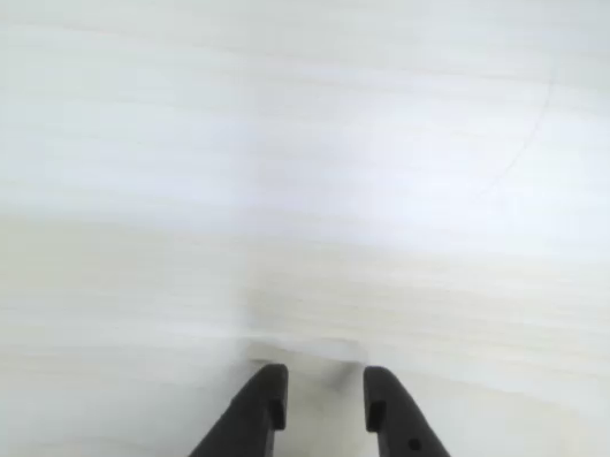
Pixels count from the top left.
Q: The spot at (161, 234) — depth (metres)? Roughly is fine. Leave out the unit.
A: 0.12
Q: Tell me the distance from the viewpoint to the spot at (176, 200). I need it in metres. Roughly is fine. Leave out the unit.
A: 0.12
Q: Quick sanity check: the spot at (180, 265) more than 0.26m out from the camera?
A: No
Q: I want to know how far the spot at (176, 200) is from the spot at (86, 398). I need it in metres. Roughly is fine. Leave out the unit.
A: 0.07
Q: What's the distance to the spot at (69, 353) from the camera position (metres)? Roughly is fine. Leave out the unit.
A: 0.12
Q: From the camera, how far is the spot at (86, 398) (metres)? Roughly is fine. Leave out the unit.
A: 0.12
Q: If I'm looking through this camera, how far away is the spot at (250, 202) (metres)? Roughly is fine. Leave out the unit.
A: 0.12
